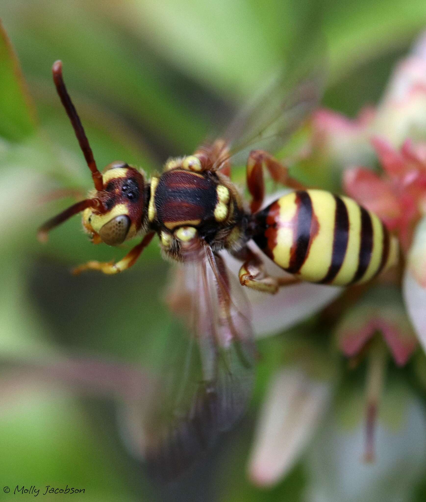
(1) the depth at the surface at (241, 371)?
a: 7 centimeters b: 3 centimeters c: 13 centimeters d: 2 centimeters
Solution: b
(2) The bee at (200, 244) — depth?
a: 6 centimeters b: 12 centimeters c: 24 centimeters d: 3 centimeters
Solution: d
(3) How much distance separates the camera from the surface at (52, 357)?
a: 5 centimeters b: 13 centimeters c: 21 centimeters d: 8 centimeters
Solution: a
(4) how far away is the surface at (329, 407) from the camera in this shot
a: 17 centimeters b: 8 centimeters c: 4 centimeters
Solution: c
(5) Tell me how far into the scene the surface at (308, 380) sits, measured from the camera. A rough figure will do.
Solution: 4 centimeters.
